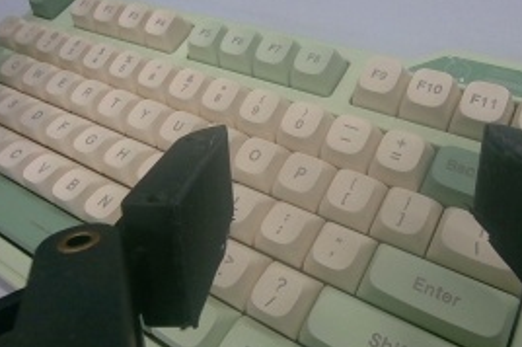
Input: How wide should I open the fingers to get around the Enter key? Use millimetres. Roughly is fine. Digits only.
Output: 16
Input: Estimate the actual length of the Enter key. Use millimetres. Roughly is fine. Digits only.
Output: 38
